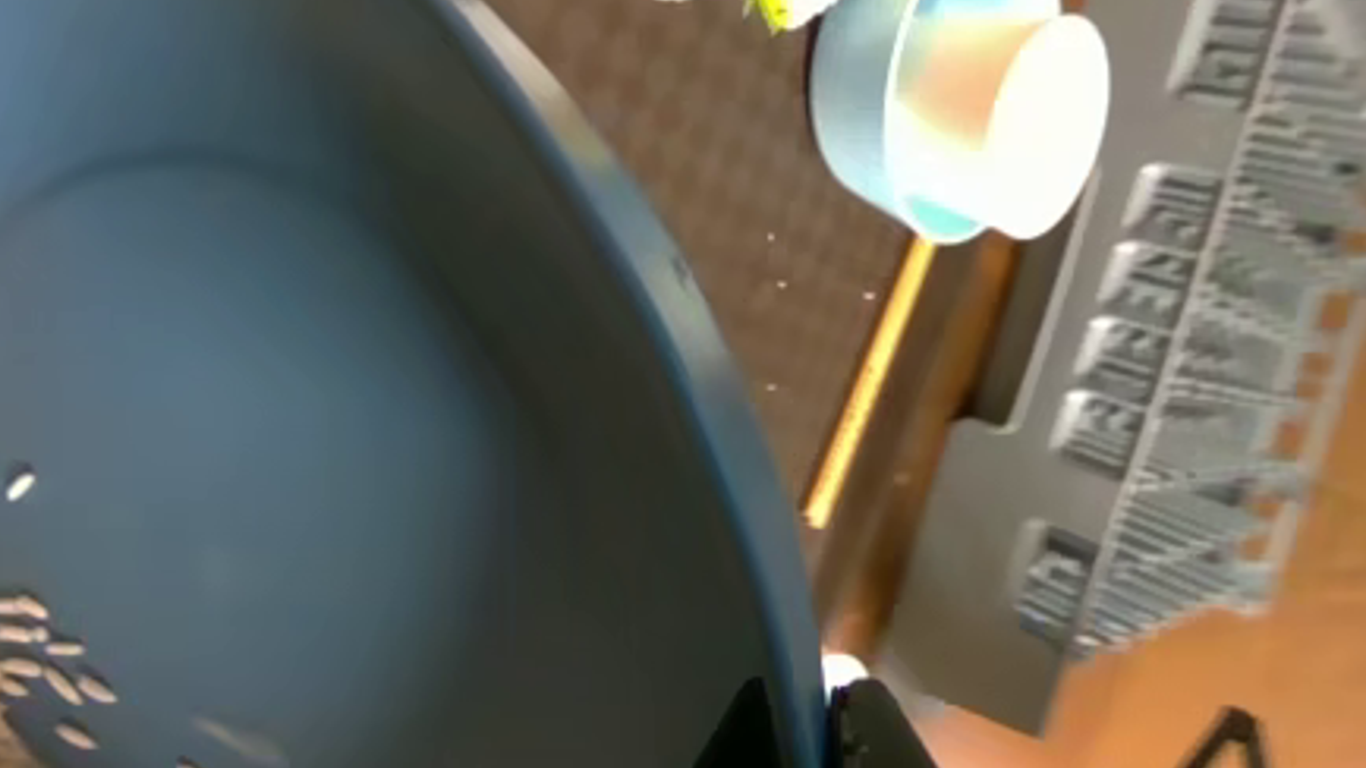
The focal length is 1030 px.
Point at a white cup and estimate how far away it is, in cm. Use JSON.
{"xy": [999, 77], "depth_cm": 32.1}
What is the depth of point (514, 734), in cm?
12.6
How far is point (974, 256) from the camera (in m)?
0.521
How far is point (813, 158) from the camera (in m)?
0.397
